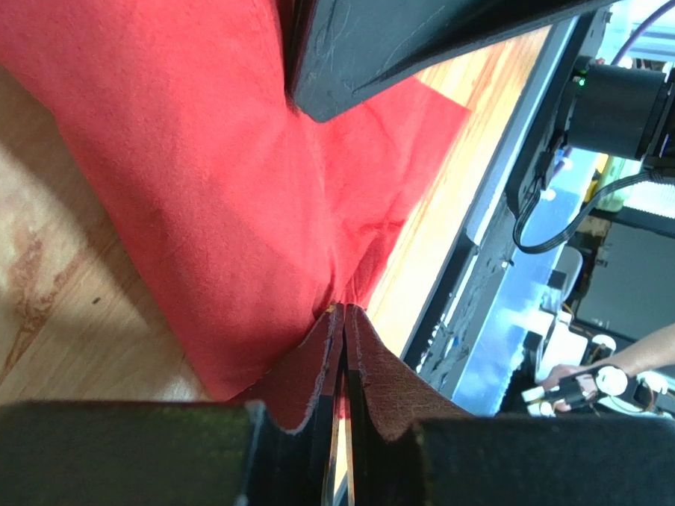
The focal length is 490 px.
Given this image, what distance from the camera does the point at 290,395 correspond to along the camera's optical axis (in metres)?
0.08

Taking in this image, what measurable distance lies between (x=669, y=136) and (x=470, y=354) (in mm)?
213

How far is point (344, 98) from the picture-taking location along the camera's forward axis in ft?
0.35

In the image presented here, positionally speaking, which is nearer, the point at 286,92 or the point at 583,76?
the point at 286,92

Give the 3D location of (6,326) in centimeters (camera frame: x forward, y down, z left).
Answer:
(7.7, 1.2, 5.3)

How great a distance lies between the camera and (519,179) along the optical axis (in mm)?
327

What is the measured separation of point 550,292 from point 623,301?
143.29 inches

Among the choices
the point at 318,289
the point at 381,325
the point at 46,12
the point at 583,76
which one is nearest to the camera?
the point at 46,12

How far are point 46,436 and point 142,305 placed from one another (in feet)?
0.23

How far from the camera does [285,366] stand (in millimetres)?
94

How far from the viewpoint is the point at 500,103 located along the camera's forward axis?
263 millimetres

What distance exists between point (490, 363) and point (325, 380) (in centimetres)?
48.2

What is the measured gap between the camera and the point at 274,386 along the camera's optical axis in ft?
0.28

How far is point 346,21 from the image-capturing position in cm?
9.0

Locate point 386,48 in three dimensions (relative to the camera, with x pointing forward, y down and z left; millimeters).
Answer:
(97, -41, -10)

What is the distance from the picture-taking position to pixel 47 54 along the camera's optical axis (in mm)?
63

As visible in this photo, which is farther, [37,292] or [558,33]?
[558,33]

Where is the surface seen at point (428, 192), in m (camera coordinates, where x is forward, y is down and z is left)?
(0.215, -0.027, -0.041)

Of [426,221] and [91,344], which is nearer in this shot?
[91,344]

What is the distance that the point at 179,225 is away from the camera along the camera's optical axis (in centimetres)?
8.7

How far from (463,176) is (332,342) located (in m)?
0.17

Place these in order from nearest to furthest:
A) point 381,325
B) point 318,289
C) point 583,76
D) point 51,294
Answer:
point 51,294 < point 318,289 < point 381,325 < point 583,76

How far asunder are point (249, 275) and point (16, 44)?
0.06 meters
